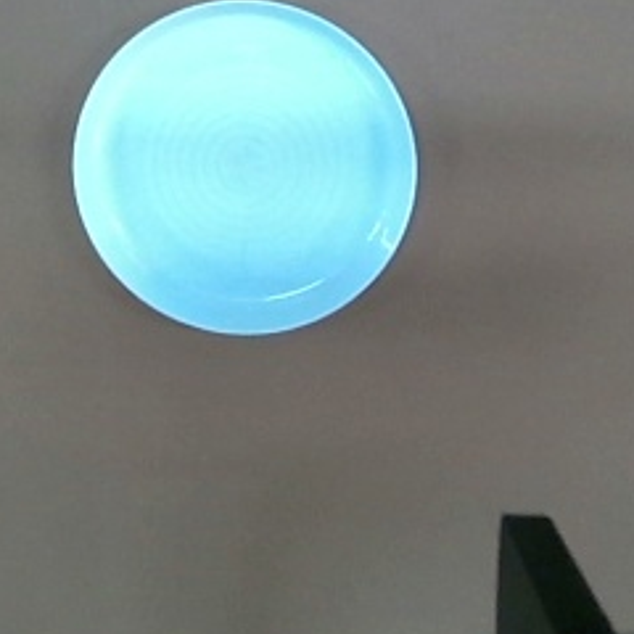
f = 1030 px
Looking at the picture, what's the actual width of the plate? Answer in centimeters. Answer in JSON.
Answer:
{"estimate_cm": 18.8}
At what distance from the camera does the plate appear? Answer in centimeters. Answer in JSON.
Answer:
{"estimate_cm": 56.9}
